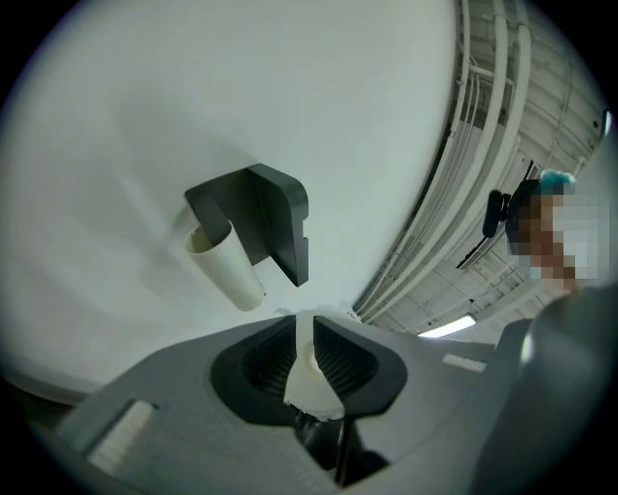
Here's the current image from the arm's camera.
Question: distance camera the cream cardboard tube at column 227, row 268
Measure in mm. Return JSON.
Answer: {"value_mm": 124}

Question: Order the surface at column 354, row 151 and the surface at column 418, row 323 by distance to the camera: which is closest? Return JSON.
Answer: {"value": "surface at column 354, row 151"}

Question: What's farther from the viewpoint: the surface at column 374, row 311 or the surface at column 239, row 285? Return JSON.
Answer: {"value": "surface at column 374, row 311"}

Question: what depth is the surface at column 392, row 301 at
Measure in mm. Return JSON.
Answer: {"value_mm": 2435}

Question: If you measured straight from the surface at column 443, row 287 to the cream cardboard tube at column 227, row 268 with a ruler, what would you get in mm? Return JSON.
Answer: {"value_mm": 2919}

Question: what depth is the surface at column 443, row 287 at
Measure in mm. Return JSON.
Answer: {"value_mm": 1854}

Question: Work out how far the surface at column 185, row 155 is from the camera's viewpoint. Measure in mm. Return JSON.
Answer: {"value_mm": 118}

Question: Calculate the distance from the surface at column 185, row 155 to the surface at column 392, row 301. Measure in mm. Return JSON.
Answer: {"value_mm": 3080}

